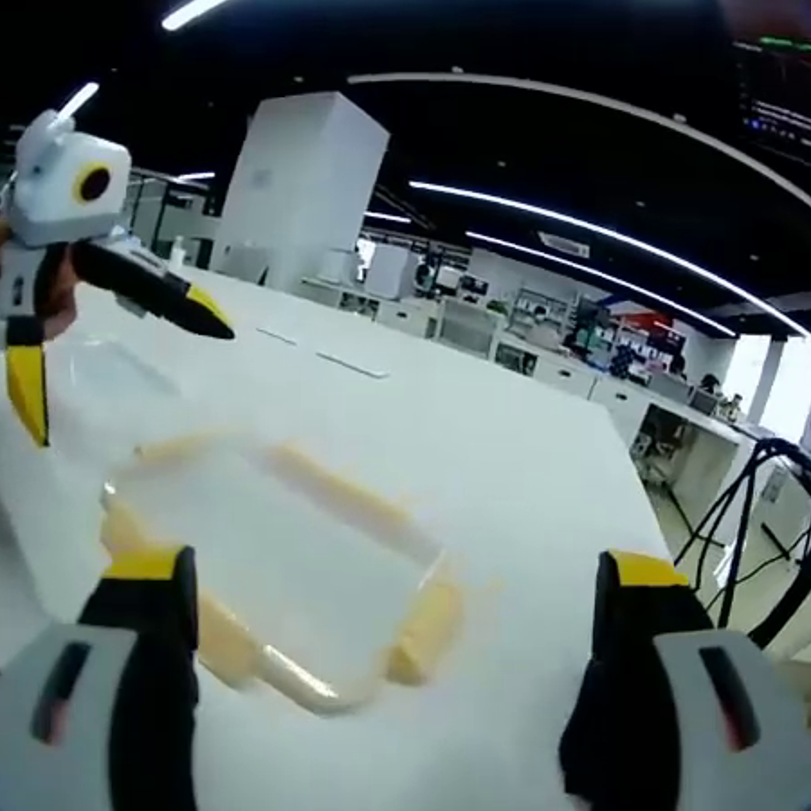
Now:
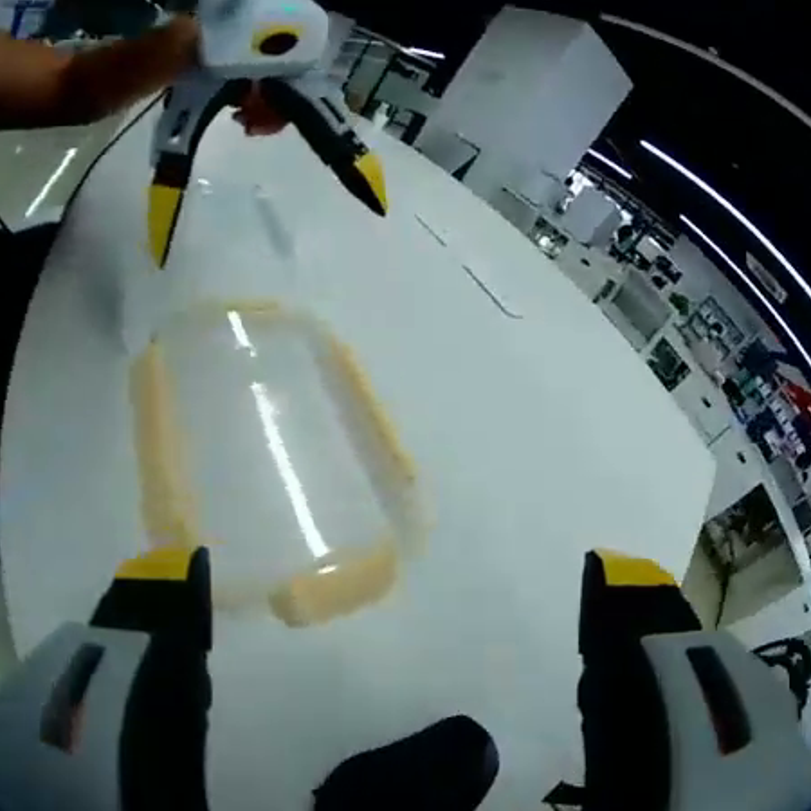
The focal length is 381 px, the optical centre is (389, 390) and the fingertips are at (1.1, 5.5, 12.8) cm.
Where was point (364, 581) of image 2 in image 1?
[446, 617]
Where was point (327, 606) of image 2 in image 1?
[433, 653]
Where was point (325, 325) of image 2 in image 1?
[250, 436]
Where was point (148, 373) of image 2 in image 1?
[126, 523]
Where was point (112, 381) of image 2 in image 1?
[85, 557]
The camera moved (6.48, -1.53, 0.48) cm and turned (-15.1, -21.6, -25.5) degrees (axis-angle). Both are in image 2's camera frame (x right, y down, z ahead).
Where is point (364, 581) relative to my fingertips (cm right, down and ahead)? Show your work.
In image 1: (446, 617)
Lens distortion: large, but it has little effect on this depth
Without the rotation = (446, 617) rotated by (15.1, 21.6, 25.5) degrees = (503, 544)
Disparity in x = 503 − 364 = 139 px
Pixels from centre = 503 − 389 = 114 px
Depth = (focal length × move right − pixels from centre × move ahead) / disparity = (381 × 6.48 − 114 × 0.48) / 139 = (2468.88 − 54.72) / 139 = 2414.16 / 139 = 17.4 cm
Right of the camera ≈ -1.3 cm
Down from the camera ≈ 9.6 cm
From the fingertips = (right, down, depth) − fingertips = (-1.3, 9.6, 17.4) − (1.1, 5.5, 12.8) = (-2.4, 4.1, 4.6) cm
If I closed now, would that point be between the fingertips? no
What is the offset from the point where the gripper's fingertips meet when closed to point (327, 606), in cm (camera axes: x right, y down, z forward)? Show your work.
In image 1: (433, 653)
Lens distortion: large, but it has little effect on this depth
Without the rotation = (433, 653) rotated by (15.1, 21.6, 25.5) degrees = (477, 561)
Disparity in x = 477 − 327 = 150 px
Pixels from centre = 477 − 389 = 88 px
Depth = (focal length × move right − pixels from centre × move ahead) / disparity = (381 × 6.48 − 88 × 0.48) / 150 = (2468.88 − 42.24) / 150 = 2426.64 / 150 = 16.2 cm
Right of the camera ≈ -3.0 cm
Down from the camera ≈ 10.5 cm
From the fingertips = (right, down, depth) − fingertips = (-3.0, 10.5, 16.2) − (1.1, 5.5, 12.8) = (-4.1, 5.0, 3.4) cm
If I closed now, would that point be between the fingertips? no
